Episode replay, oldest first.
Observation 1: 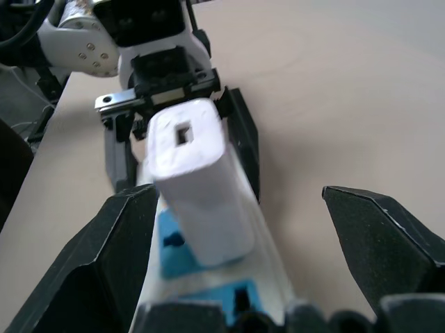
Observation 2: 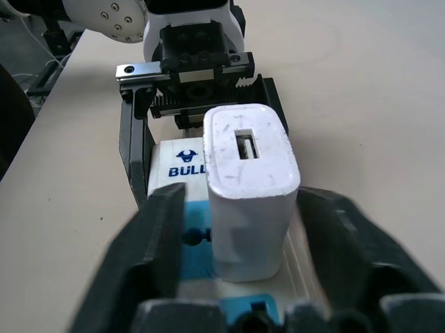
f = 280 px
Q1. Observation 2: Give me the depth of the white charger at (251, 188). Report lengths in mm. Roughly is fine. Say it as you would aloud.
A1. Eighty-one millimetres.

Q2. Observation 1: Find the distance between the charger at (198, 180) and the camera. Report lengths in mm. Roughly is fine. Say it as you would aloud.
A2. Ninety-four millimetres.

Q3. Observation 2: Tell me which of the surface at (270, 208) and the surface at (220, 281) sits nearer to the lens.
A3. The surface at (270, 208).

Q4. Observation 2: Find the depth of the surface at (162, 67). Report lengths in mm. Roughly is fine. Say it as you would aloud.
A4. One hundred forty-eight millimetres.

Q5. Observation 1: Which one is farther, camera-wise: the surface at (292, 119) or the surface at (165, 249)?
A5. The surface at (292, 119).

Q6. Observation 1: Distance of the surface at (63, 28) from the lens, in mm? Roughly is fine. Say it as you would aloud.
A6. Two hundred twenty-one millimetres.

